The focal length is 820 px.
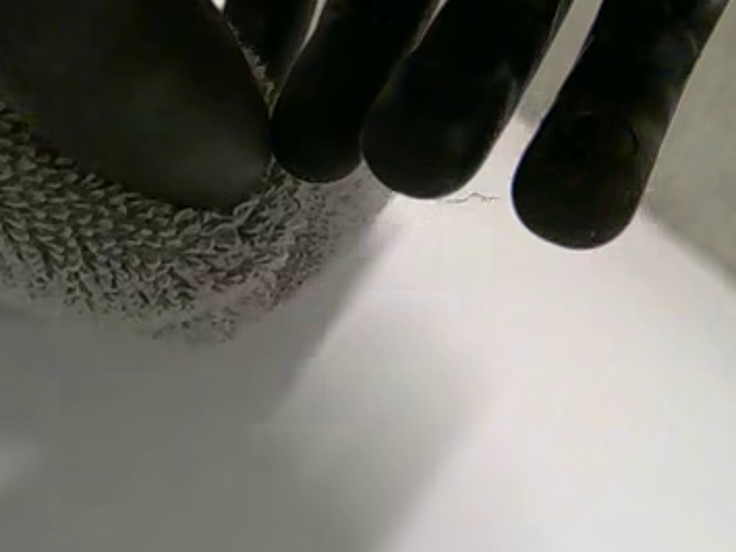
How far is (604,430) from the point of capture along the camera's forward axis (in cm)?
31.1

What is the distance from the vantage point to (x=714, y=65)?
1.886ft

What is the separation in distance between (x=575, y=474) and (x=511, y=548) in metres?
0.055

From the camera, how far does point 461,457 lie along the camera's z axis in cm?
25.3

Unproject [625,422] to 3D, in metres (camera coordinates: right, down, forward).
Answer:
(0.099, 0.056, 0.324)

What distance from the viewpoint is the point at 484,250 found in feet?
1.281

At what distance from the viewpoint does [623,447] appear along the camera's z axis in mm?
308

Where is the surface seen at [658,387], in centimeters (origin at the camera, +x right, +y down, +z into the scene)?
(12.9, 4.9, 37.3)

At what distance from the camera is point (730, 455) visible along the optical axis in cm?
35.6

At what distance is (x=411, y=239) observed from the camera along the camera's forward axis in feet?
1.170

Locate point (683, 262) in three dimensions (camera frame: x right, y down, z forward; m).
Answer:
(0.216, -0.010, 0.575)

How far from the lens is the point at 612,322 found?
15.97 inches

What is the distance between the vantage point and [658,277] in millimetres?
513
